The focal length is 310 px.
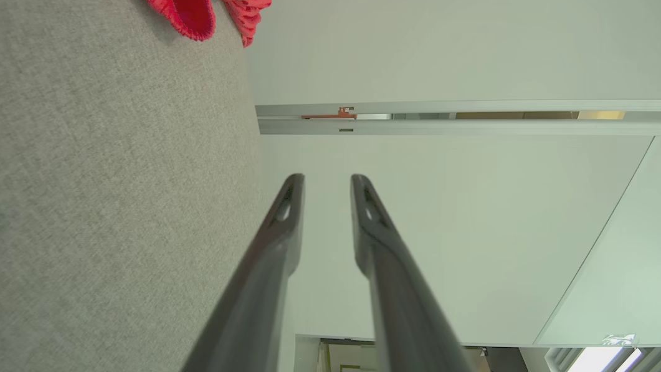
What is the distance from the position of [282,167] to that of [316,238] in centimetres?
26.9

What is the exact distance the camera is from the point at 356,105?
0.730 m

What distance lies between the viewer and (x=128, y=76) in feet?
0.581

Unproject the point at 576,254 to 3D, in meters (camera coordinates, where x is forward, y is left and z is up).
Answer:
(0.953, -0.751, -0.209)

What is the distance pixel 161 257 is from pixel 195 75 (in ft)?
0.506

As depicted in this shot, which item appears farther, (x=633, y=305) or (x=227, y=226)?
(x=633, y=305)

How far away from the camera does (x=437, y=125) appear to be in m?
0.741

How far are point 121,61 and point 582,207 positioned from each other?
3.528 feet

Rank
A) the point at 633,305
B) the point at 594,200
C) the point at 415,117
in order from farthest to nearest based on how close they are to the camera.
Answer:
1. the point at 633,305
2. the point at 594,200
3. the point at 415,117

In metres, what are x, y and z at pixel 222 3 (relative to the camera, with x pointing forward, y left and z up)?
(0.300, 0.113, 0.191)

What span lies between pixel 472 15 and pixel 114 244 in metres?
0.712

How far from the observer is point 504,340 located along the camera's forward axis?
3.951 ft

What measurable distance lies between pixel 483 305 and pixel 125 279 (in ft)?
3.902

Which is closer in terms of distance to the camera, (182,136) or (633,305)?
(182,136)

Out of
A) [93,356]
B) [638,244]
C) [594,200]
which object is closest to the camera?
[93,356]

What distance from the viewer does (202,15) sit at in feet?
0.632

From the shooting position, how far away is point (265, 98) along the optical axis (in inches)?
28.76

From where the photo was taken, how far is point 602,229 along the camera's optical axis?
905 mm

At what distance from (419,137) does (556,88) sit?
312 mm

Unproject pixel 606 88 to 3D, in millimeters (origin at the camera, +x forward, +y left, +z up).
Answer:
(669, -614, 216)

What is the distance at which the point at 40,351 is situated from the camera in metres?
0.134

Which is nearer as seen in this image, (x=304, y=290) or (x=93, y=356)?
(x=93, y=356)

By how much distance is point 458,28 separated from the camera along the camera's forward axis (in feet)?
2.038
